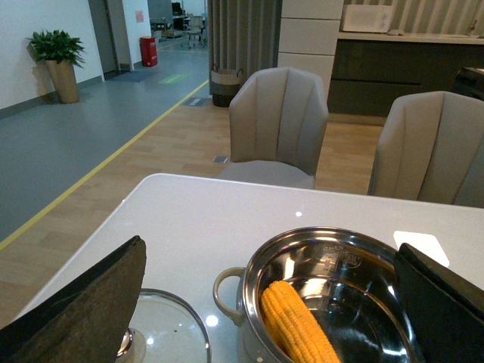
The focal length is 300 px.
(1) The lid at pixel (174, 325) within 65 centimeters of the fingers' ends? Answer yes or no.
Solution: Yes.
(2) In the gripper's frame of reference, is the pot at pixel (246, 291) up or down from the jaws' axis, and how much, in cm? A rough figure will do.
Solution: The gripper should go 22 centimeters down.
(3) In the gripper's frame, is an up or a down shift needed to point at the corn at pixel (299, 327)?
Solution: You'd move down.
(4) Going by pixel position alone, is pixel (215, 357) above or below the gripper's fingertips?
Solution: In the frame, pixel (215, 357) is below the gripper's fingertips.
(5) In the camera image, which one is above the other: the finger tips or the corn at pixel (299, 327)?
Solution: In the camera image, the finger tips are above the corn at pixel (299, 327).
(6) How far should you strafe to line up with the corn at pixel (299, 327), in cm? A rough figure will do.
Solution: Probably 6 centimeters to the right.
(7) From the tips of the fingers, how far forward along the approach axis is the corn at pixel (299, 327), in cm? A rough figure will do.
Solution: The corn at pixel (299, 327): 14 centimeters.
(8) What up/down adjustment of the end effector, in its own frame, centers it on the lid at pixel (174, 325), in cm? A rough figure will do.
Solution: You'd move 34 centimeters down.
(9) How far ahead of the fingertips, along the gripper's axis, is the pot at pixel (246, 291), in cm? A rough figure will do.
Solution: About 17 centimeters.
